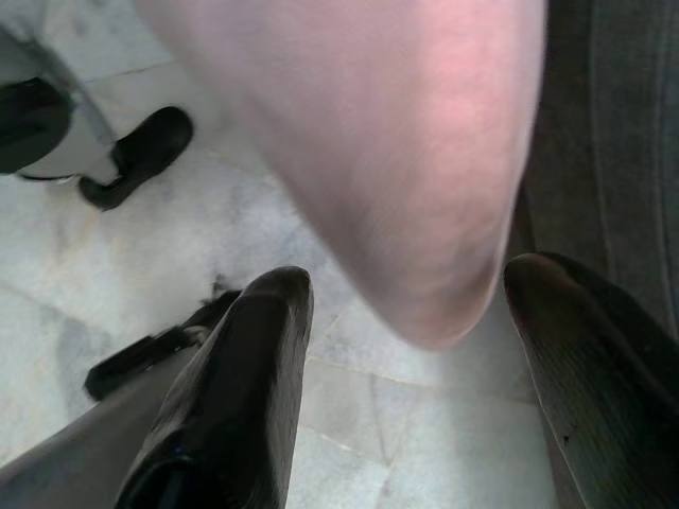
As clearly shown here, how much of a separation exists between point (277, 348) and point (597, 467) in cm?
5.4

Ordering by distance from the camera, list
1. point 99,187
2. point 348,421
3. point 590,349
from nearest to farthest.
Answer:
point 590,349
point 99,187
point 348,421

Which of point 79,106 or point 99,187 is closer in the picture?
point 79,106

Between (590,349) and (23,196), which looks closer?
(590,349)

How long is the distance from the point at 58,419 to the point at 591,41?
836 mm

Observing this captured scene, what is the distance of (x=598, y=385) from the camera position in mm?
66

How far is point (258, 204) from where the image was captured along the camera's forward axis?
0.646 meters

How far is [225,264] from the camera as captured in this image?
64.9cm

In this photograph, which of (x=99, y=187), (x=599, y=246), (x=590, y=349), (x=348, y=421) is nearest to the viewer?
(x=590, y=349)

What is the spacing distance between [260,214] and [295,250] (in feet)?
0.249

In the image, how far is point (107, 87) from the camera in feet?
2.106

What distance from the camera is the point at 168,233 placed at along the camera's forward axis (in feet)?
2.119

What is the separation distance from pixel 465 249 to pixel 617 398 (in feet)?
0.124

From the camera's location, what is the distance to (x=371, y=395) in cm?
67.5

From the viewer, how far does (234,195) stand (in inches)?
25.41

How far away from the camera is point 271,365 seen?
2.51 inches

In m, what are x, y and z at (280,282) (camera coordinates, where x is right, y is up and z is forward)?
(-0.012, -0.008, 0.084)

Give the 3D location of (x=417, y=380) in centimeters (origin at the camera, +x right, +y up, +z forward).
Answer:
(12.3, -21.7, 67.5)

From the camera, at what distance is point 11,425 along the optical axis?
2.203ft

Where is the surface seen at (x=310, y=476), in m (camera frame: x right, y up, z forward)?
(-0.049, -0.381, 0.691)

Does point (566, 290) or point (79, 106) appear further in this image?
point (79, 106)

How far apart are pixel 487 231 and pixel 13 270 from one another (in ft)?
2.542

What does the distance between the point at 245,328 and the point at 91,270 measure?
0.685 metres
